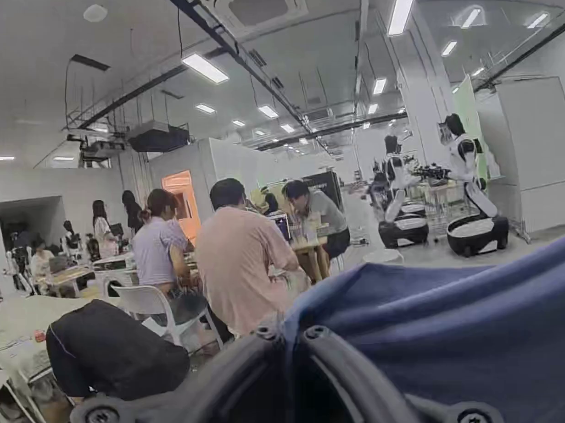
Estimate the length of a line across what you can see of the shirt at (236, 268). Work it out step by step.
Physical size ~ 49.1 cm
Edges: (203, 288), (285, 240)
Size in pixels = sqrt((285 - 203)**2 + (288 - 240)**2) = 95 px
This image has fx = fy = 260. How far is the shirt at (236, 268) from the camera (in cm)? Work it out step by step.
Distance from the camera = focal length * physical size / size in pixels = 260 * 49.1 / 95 = 134.4 cm
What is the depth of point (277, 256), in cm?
131.8
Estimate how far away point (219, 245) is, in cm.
124.4
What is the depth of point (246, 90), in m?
6.919
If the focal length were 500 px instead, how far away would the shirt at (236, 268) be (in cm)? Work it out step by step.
Distance from the camera = focal length * physical size / size in pixels = 500 * 49.1 / 95 = 258.4 cm
